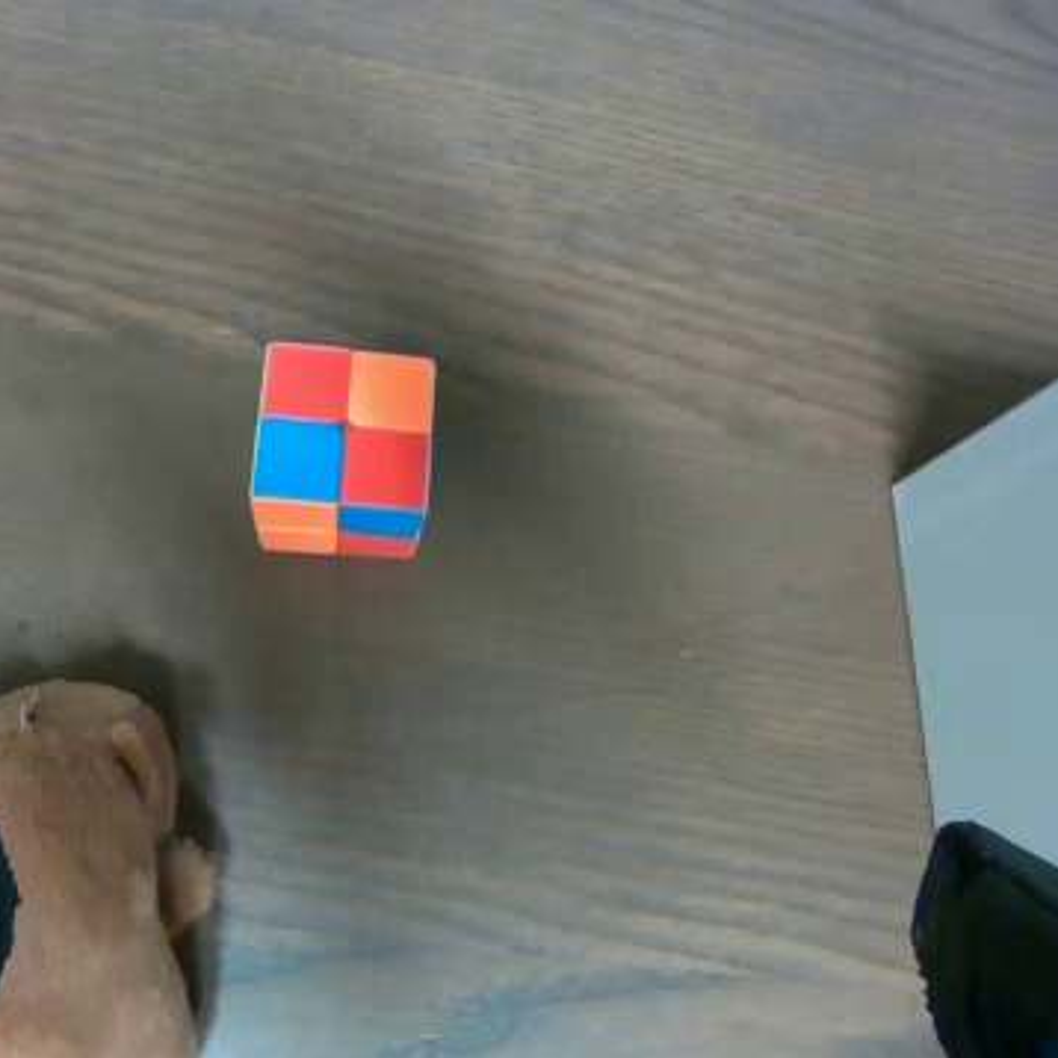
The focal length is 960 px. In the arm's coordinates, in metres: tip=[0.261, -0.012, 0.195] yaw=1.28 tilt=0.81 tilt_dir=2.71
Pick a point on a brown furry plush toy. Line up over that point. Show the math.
Brown furry plush toy: pixel (51, 766)
Spot straight below the gripper: (346, 872)
Offset right in the picture ≈ -0.071 m
Offset up in the picture ≈ 0.022 m
Picture right, in the arm's axes = (cos(yaw), sin(yaw)) = (cos(1.28), sin(1.28)) = (0.287, 0.958)
Picture up, in the arm's axes = (-sin(yaw), cos(yaw)) = (-0.958, 0.287)
Move = offset right × picture right + offset up × picture up = -0.071 × (0.287, 0.958) + 0.022 × (-0.958, 0.287) = (-0.041, -0.062) m
Target = tip + move = (0.261, -0.012) + (-0.041, -0.062) = (0.220, -0.074) m
Length of the move = √((-0.041)² + (-0.062)²) = 0.074 m
Lined up to begin with (within 0.02 m)? 0.074 ≥ 0.02, so no
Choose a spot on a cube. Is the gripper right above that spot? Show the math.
Cube: pixel (347, 400)
Spot straight below the gripper: (346, 872)
Offset right in the picture ≈ -0.008 m
Offset up in the picture ≈ 0.128 m
Picture right, in the arm's axes = (cos(yaw), sin(yaw)) = (cos(1.28), sin(1.28)) = (0.287, 0.958)
Picture up, in the arm's axes = (-sin(yaw), cos(yaw)) = (-0.958, 0.287)
Move = offset right × picture right + offset up × picture up = -0.008 × (0.287, 0.958) + 0.128 × (-0.958, 0.287) = (-0.125, 0.029) m
Target = tip + move = (0.261, -0.012) + (-0.125, 0.029) = (0.136, 0.017) m
Length of the move = √((-0.125)² + 0.029²) = 0.128 m
Lined up (within 0.02 m)? 0.128 ≥ 0.02, so no
